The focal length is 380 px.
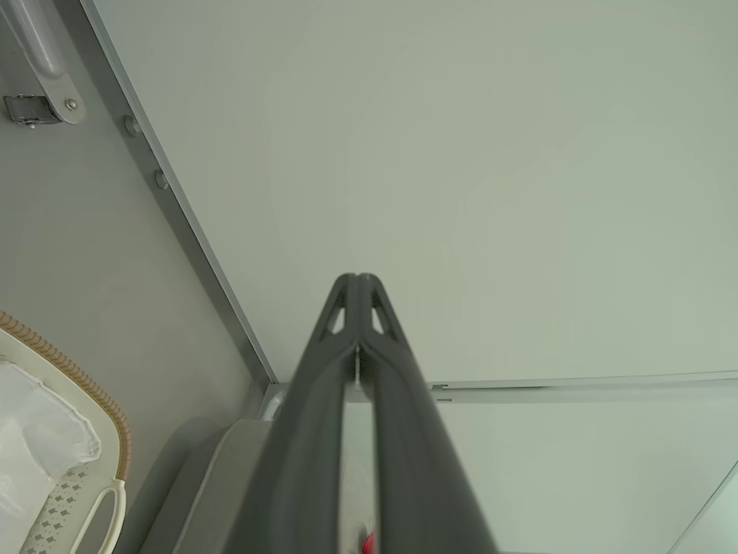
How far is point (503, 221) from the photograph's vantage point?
61.0 cm

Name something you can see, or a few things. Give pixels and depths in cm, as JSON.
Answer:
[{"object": "basket", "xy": [61, 362], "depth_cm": 34.1}]

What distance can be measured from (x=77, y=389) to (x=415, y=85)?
542 mm

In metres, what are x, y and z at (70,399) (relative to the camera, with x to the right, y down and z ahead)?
(-0.316, 0.131, 0.376)

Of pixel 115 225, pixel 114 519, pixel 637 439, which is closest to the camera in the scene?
pixel 114 519

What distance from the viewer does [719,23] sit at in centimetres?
41.3

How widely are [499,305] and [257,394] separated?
2.188 feet

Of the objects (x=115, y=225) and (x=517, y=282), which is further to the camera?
(x=517, y=282)

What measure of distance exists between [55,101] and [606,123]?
70.7 cm

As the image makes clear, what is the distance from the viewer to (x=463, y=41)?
0.462 m

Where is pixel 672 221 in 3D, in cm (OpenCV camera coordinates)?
(45.5, -8.3, 57.1)

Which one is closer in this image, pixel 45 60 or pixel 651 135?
pixel 45 60

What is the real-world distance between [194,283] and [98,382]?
11.15 inches

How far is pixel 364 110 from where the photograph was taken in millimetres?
528

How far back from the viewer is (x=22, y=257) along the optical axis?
0.440 m

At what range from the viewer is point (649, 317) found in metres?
0.691

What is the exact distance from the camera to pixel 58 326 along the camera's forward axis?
1.578ft

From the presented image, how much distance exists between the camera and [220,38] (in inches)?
19.11
